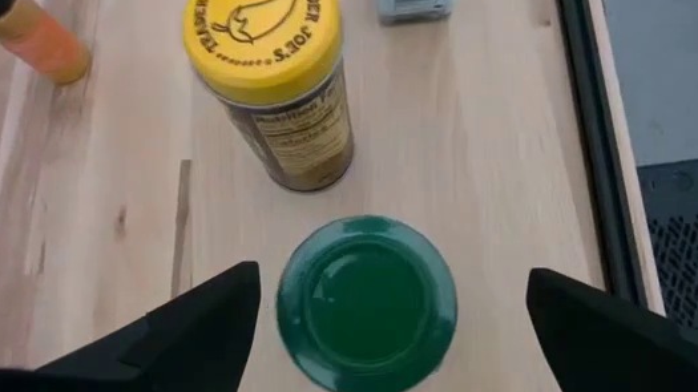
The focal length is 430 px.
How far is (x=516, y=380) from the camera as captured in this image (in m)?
0.194

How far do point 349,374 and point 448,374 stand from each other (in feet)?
0.377

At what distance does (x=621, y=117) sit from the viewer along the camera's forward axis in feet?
1.230

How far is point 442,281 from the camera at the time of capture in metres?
0.106

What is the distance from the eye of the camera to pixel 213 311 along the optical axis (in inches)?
3.08

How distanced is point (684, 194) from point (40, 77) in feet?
2.350

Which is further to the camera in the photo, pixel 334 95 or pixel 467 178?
pixel 467 178

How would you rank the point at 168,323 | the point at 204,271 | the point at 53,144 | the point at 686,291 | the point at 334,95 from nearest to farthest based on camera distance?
the point at 168,323 < the point at 334,95 < the point at 204,271 < the point at 53,144 < the point at 686,291

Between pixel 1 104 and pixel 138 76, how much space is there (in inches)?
5.43

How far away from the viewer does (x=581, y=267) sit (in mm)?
206

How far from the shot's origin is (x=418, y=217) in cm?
21.8

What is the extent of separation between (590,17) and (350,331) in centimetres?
41.5

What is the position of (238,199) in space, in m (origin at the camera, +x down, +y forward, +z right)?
(0.002, 0.227, -0.058)

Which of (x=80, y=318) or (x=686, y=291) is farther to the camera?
(x=686, y=291)

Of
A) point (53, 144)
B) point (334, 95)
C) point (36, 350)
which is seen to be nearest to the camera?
point (334, 95)

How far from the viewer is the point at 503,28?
24.7 cm

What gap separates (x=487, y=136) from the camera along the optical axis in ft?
0.750

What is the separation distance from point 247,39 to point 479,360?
0.550 ft

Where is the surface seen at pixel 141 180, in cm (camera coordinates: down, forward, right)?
(-1.4, 39.6, -18.9)

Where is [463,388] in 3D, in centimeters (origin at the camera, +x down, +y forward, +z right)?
(8.9, 19.4, 5.3)

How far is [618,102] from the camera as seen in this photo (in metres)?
0.379

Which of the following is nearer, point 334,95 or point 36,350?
point 334,95

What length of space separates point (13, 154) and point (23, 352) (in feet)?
0.604
